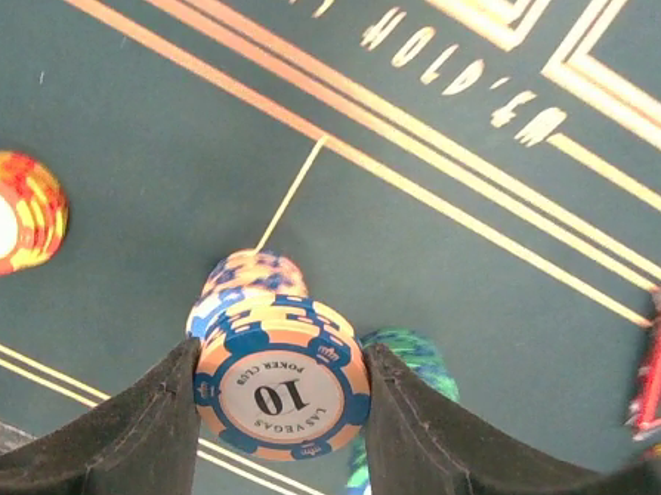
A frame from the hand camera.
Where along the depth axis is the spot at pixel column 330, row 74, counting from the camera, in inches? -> 7.8 inches.
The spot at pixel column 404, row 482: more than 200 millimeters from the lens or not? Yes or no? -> No.
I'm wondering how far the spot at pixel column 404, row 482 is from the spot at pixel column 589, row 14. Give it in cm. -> 16.3 centimeters.
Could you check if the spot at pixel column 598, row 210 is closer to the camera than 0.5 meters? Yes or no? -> Yes.
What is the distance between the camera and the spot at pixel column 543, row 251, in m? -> 0.224 meters.
